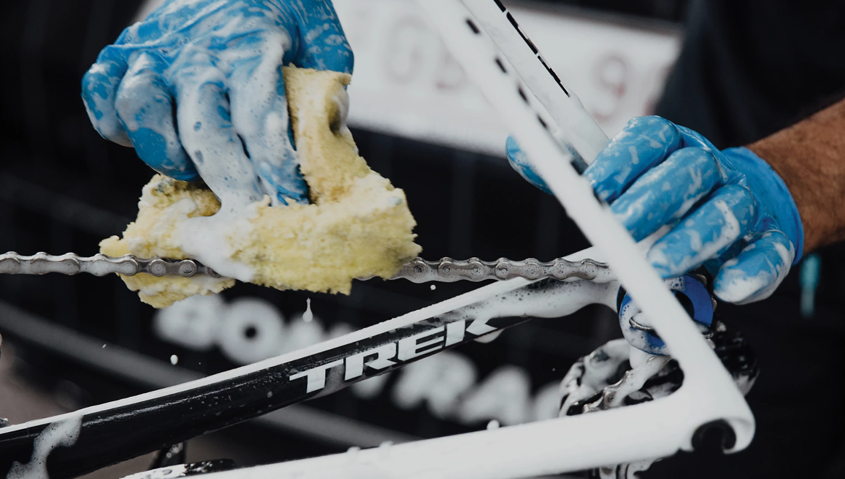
### From the trek logo @ [396, 352], how far is the blue nitrile glove @ [697, 205]? Use a full sentence.
The distance of the trek logo @ [396, 352] from the blue nitrile glove @ [697, 205] is about 15cm.

### What depth does the camera see the yellow sponge @ [290, 232] at? Use a full sentence.
From the viewpoint of this photo, the yellow sponge @ [290, 232] is 29cm away.

### Which one is more in the foreground, the trek logo @ [396, 352] or the point at [353, 207]? Use a full sentence.
Between the trek logo @ [396, 352] and the point at [353, 207], the lens is nearest to the point at [353, 207].

### How far apart are the point at [353, 207] and the yellow sponge @ [290, 232] in real space, point to point? Use a full sentence.
Measured in 3D, the distance from the point at [353, 207] to the yellow sponge @ [290, 232] is 3cm.

### Quick sanity check: the blue nitrile glove @ [697, 205] more than 14cm out from the camera? (yes/no)
Yes.

### How far away does the point at [380, 215] sit from the point where this was shot? Use a full sentence.
The camera is separated from the point at [380, 215] by 28cm.

